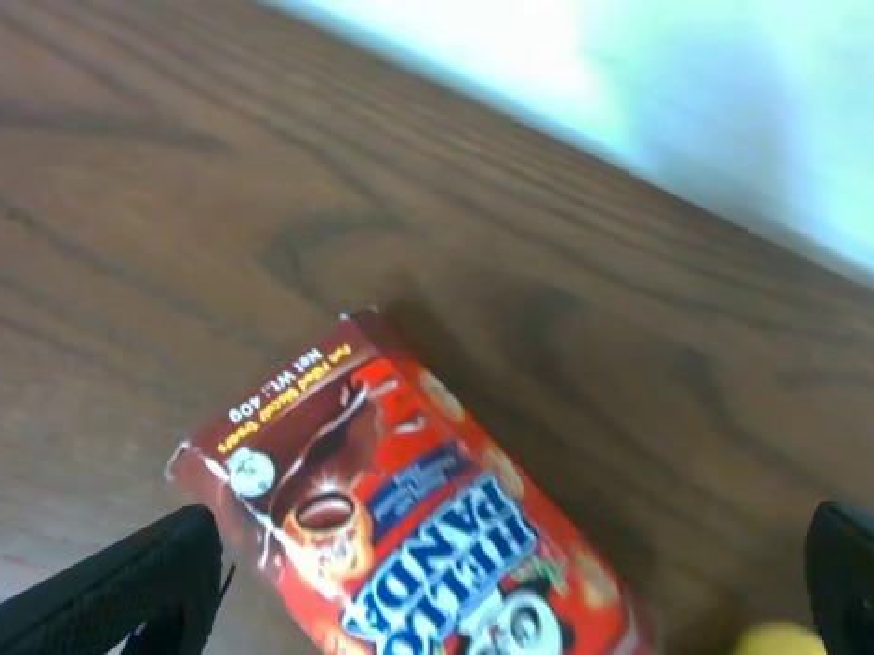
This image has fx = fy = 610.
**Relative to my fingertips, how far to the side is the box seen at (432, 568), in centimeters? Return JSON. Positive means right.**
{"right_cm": -2.0}

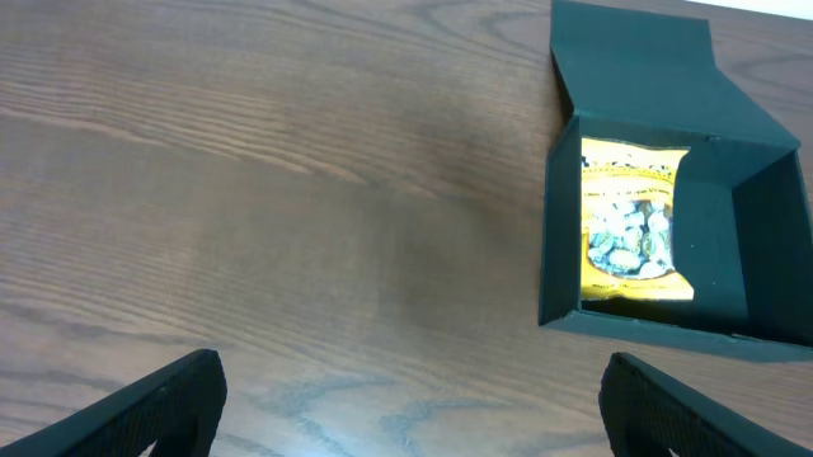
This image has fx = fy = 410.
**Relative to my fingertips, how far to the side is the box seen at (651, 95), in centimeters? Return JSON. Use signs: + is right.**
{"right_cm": 24.3}

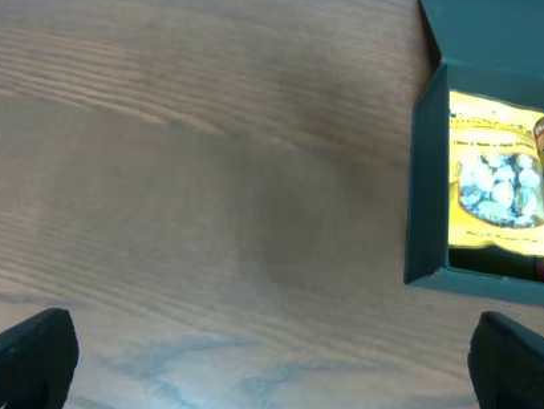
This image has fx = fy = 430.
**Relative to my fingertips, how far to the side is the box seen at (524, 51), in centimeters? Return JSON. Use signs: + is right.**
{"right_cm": 23.8}

